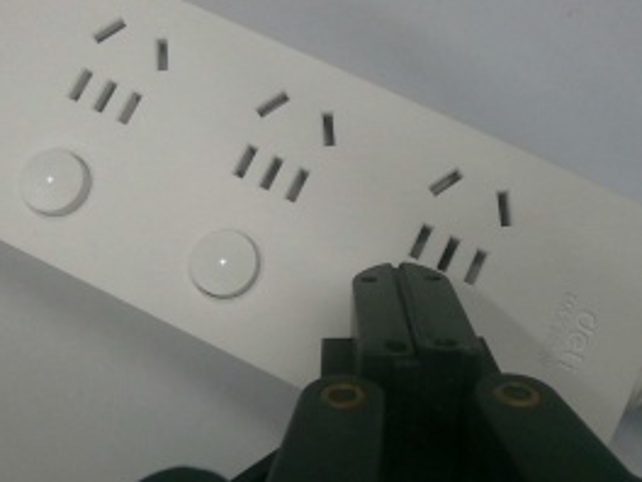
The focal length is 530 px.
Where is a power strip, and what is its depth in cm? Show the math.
Location: (164, 152)
Edge pixels: (172, 322), (291, 52)
Apparent size = √((291 - 172)² + (322 - 52)²) = 295 px
True size ≈ 6.4 cm
Depth = focal length × true size / apparent size = 530 × 6.4 / 295 = 11.5 cm
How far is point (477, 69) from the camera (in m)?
0.149
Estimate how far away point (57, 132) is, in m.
0.115
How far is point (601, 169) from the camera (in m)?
0.145
